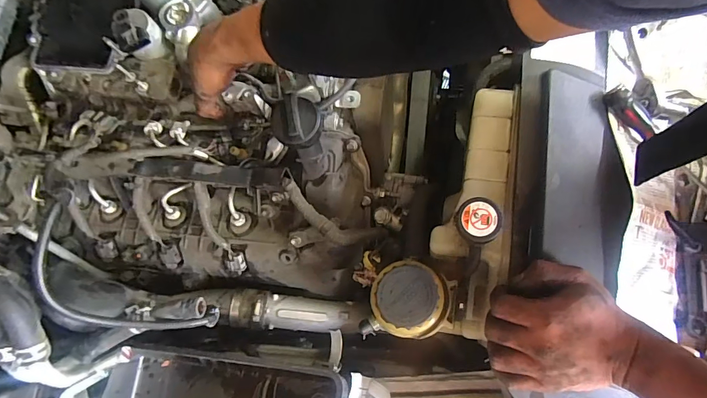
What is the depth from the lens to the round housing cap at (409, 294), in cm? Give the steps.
Edges: (369, 300), (449, 300)
Real span across the line of sight ≈ 8.4 cm
Apparent span = 449 - 369 = 80 px
Focal length ≈ 400 px
Distance = focal length × real span / apparent span = 400 × 8.4 / 80 = 42.0 cm
